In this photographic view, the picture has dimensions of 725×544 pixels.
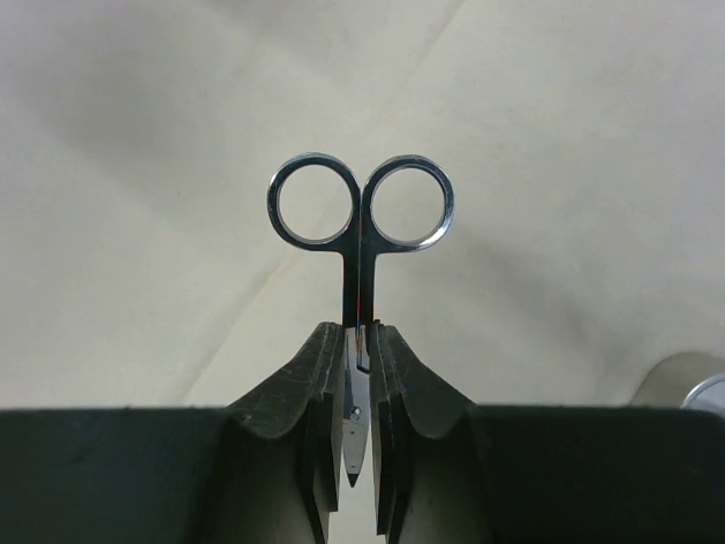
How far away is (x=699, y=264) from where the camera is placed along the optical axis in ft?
0.866

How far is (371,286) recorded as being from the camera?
0.448 ft

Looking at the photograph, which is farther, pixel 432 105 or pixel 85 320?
pixel 85 320

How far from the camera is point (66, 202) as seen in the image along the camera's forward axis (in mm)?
286

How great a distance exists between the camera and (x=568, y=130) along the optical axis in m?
0.255

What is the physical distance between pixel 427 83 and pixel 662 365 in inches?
8.66

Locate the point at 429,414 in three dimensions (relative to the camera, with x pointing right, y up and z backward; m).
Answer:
(0.011, -0.023, -0.073)

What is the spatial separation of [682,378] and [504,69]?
0.200 metres

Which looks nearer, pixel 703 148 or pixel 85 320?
pixel 703 148

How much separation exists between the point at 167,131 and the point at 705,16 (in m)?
0.306

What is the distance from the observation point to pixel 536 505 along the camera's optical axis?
0.028 meters

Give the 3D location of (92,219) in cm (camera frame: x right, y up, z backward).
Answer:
(-17.3, 3.4, -28.7)

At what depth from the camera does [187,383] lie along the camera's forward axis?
304 mm

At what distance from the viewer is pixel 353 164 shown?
0.268m

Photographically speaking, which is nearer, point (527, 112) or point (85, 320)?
point (527, 112)

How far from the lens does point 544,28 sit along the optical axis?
0.807ft

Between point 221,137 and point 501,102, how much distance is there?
165mm

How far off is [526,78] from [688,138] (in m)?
0.096

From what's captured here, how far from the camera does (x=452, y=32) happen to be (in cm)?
25.0

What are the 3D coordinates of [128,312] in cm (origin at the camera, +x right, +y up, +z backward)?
(-15.5, -2.7, -29.7)

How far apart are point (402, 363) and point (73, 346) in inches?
11.49
